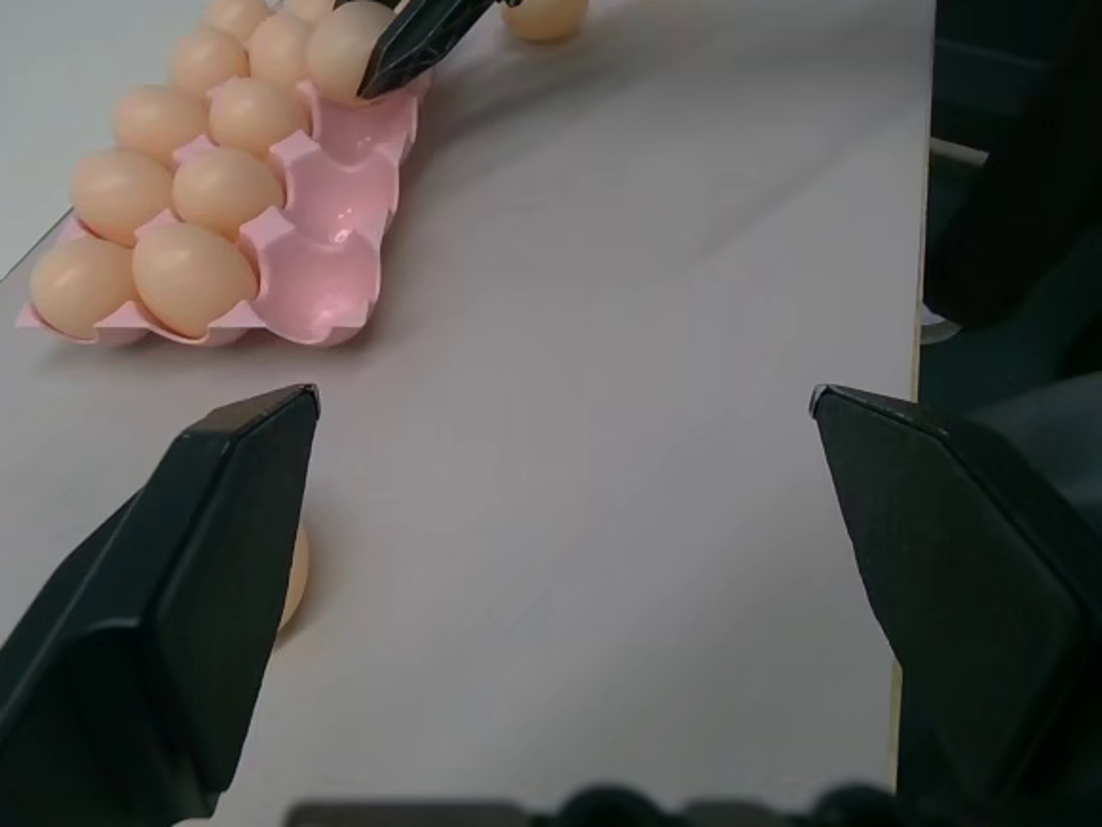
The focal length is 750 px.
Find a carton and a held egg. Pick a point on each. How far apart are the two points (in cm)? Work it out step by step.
Carton: at (325, 219), depth ≈ 31.1 cm
Held egg: at (350, 48), depth ≈ 32.7 cm
Difference in the image plane ≈ 7.9 cm
Depth difference = 32.7 − 31.1 = 1.6 cm
Straight-line distance = √(difference in the image plane² + depth difference²) = √(7.9² + 1.6²) = 8.1 cm
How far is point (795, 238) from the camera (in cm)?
29.3
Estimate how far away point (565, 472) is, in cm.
24.1
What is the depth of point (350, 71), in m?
0.328
